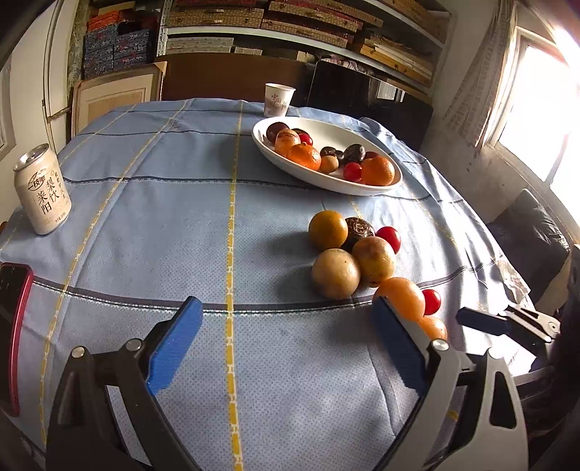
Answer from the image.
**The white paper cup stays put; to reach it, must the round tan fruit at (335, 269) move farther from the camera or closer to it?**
farther

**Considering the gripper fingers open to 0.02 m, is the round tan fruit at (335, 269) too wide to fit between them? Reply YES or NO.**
YES.

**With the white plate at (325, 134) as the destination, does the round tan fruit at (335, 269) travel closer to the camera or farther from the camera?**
farther

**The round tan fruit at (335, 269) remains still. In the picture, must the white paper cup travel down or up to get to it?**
down

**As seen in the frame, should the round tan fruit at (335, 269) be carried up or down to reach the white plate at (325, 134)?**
up

